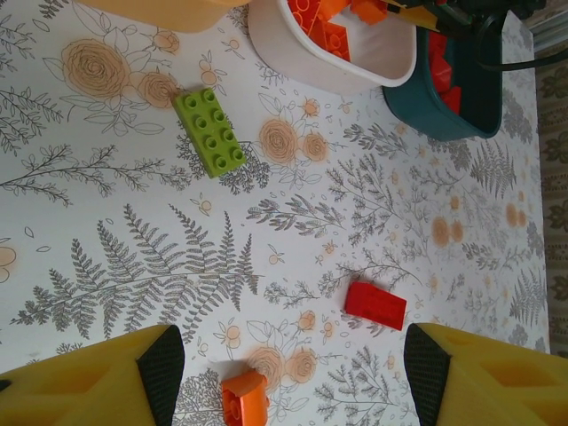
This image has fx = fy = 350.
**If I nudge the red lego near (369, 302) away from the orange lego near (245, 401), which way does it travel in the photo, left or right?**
Right

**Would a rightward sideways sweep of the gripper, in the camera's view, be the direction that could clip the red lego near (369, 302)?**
Yes

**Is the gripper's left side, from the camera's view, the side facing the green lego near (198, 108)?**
Yes

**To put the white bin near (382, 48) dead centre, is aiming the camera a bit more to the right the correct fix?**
Yes

